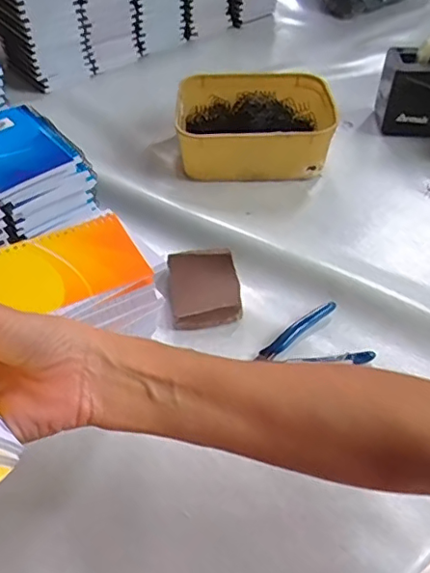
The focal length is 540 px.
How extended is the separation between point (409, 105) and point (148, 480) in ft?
1.94

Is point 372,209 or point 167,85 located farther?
point 167,85

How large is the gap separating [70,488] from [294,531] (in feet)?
0.54

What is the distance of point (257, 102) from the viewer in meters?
0.74

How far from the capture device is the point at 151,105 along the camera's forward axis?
0.99 metres

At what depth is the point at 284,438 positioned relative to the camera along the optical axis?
299 mm

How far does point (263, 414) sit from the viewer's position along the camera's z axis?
0.30 metres

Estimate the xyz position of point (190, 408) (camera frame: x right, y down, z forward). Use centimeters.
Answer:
(-1.4, 6.7, 29.6)

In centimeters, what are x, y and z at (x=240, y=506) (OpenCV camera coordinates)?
(1.8, 16.0, 39.3)

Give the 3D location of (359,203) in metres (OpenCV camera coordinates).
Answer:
(0.175, -0.101, 0.663)

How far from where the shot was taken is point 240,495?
0.40 metres

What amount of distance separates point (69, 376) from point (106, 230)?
16.8cm

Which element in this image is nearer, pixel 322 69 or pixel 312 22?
pixel 322 69

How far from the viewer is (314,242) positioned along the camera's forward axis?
595 millimetres

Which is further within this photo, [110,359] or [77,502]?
[77,502]

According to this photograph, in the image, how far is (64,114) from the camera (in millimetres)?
831

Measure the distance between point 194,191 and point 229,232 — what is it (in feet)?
0.28

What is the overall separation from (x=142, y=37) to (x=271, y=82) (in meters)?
0.30

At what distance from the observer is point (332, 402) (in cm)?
29.9

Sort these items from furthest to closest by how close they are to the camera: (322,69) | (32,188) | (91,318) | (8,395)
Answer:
(322,69) → (32,188) → (91,318) → (8,395)

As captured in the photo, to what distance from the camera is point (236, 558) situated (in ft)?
1.22

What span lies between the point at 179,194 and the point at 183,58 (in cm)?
46.0

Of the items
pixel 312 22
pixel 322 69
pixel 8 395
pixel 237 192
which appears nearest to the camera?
pixel 8 395
